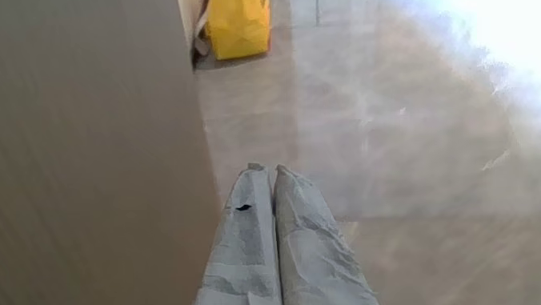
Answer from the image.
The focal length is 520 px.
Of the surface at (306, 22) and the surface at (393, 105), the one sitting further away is the surface at (306, 22).
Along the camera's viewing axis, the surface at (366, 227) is 103.8 cm out.
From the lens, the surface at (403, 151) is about 120.6 cm away.
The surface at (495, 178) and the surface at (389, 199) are 22.5 cm apart.
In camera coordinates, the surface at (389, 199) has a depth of 109.7 cm.
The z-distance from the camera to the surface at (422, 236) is 101.4 cm.
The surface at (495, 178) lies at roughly 112.2 cm from the camera.
